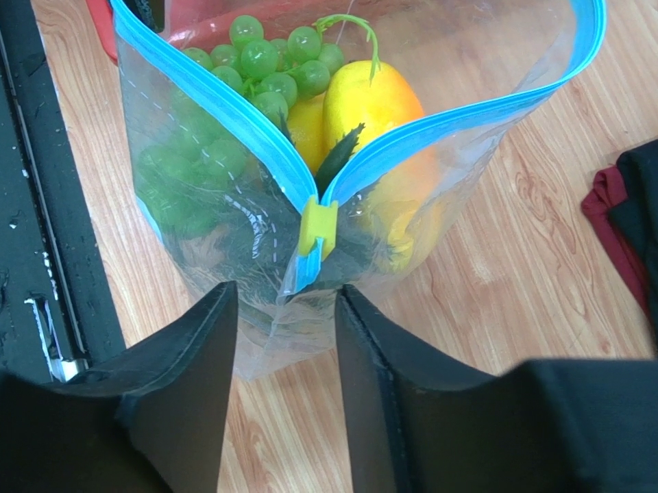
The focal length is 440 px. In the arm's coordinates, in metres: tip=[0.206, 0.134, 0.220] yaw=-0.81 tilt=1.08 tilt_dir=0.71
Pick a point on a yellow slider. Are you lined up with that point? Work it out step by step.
Yellow slider: at (317, 226)
Where the gripper would land if lowered vertically: (261, 316)
Gap right in the picture ≈ 0.007 m
Gap up in the picture ≈ 0.016 m
Picture right, in the arm's axes = (cos(yaw), sin(yaw)) = (cos(-0.81), sin(-0.81)) = (0.689, -0.724)
Picture up, in the arm's axes = (-sin(yaw), cos(yaw)) = (0.724, 0.689)
Move = gap right × picture right + gap up × picture up = 0.007 × (0.689, -0.724) + 0.016 × (0.724, 0.689) = (0.016, 0.006) m
Goal = tip + move = (0.206, 0.134) + (0.016, 0.006) = (0.222, 0.140) m
Length of the move = √(0.016² + 0.006²) = 0.017 m
Lined up (within 0.02 m)? 0.017 < 0.02, so yes
